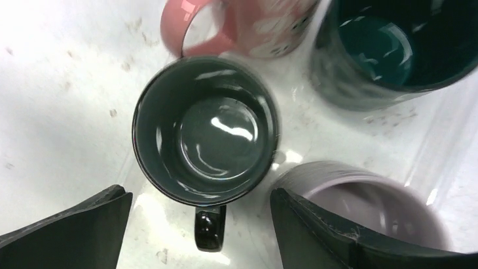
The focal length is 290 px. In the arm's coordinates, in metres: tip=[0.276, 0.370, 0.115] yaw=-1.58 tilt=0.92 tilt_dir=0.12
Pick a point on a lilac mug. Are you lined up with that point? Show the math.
Lilac mug: at (374, 204)
Going straight down, the gripper lands at: (210, 186)
Error right in the picture ≈ 0.128 m
Error up in the picture ≈ -0.018 m
Picture right, in the arm's axes = (cos(yaw), sin(yaw)) = (cos(-1.58), sin(-1.58)) = (-0.009, -1.000)
Picture up, in the arm's axes = (-sin(yaw), cos(yaw)) = (1.000, -0.009)
Move = error right × picture right + error up × picture up = 0.128 × (-0.009, -1.000) + (-0.018) × (1.000, -0.009) = (-0.019, -0.128) m
Goal = tip + move = (0.276, 0.370) + (-0.019, -0.128) = (0.257, 0.242) m
Distance to move = √((-0.019)² + (-0.128)²) = 0.129 m
Lined up (within 0.02 m)? 0.129 ≥ 0.02, so no
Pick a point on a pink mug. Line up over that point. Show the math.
Pink mug: at (244, 22)
Going straight down, the gripper lands at: (210, 186)
Error right in the picture ≈ 0.024 m
Error up in the picture ≈ 0.108 m
Picture right, in the arm's axes = (cos(yaw), sin(yaw)) = (cos(-1.58), sin(-1.58)) = (-0.009, -1.000)
Picture up, in the arm's axes = (-sin(yaw), cos(yaw)) = (1.000, -0.009)
Move = error right × picture right + error up × picture up = 0.024 × (-0.009, -1.000) + 0.108 × (1.000, -0.009) = (0.108, -0.025) m
Goal = tip + move = (0.276, 0.370) + (0.108, -0.025) = (0.384, 0.345) m
Distance to move = √(0.108² + (-0.025)²) = 0.111 m
Lined up before the move (within 0.02 m)? 0.111 ≥ 0.02, so no
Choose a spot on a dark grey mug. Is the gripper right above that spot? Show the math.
Dark grey mug: at (204, 147)
Going straight down, the gripper lands at: (210, 186)
Error right in the picture ≈ -0.012 m
Error up in the picture ≈ 0.030 m
Picture right, in the arm's axes = (cos(yaw), sin(yaw)) = (cos(-1.58), sin(-1.58)) = (-0.009, -1.000)
Picture up, in the arm's axes = (-sin(yaw), cos(yaw)) = (1.000, -0.009)
Move = error right × picture right + error up × picture up = -0.012 × (-0.009, -1.000) + 0.030 × (1.000, -0.009) = (0.030, 0.012) m
Goal = tip + move = (0.276, 0.370) + (0.030, 0.012) = (0.306, 0.382) m
Distance to move = √(0.030² + 0.012²) = 0.032 m
Lined up (within 0.02 m)? 0.032 ≥ 0.02, so no
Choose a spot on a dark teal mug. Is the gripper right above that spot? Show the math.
Dark teal mug: at (387, 46)
Going straight down, the gripper lands at: (210, 186)
Error right in the picture ≈ 0.136 m
Error up in the picture ≈ 0.110 m
Picture right, in the arm's axes = (cos(yaw), sin(yaw)) = (cos(-1.58), sin(-1.58)) = (-0.009, -1.000)
Picture up, in the arm's axes = (-sin(yaw), cos(yaw)) = (1.000, -0.009)
Move = error right × picture right + error up × picture up = 0.136 × (-0.009, -1.000) + 0.110 × (1.000, -0.009) = (0.109, -0.137) m
Goal = tip + move = (0.276, 0.370) + (0.109, -0.137) = (0.385, 0.233) m
Distance to move = √(0.109² + (-0.137)²) = 0.175 m
Lined up (within 0.02 m)? 0.175 ≥ 0.02, so no
